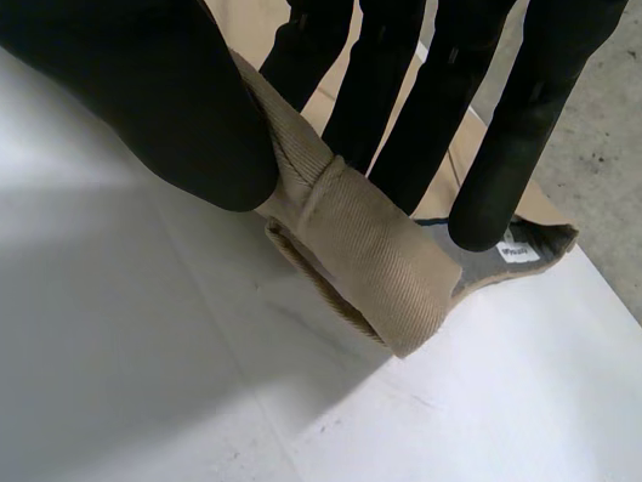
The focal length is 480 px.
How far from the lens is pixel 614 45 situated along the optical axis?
509 mm

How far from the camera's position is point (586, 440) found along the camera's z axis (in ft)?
0.635

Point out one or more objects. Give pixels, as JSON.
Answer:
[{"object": "worktop", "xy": [128, 408]}, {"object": "beige shorts", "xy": [357, 239]}, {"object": "small white label", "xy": [513, 254]}]

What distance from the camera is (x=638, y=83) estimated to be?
0.501 m

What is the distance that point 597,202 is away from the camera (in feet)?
1.771

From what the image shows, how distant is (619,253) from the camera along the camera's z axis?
1.762 feet

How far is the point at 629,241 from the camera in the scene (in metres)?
0.529
